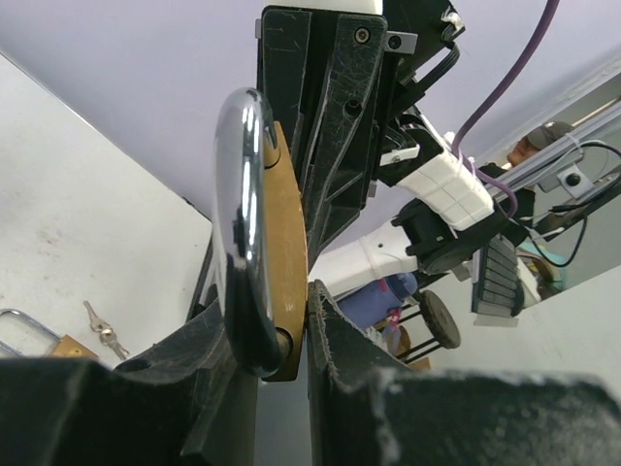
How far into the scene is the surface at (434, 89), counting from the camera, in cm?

78 centimetres

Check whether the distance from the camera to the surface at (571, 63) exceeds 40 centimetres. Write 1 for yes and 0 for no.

1

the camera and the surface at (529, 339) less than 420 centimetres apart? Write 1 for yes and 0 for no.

1

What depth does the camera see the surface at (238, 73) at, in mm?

715 millimetres

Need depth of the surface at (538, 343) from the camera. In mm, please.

2554 millimetres

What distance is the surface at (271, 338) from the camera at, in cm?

8 centimetres

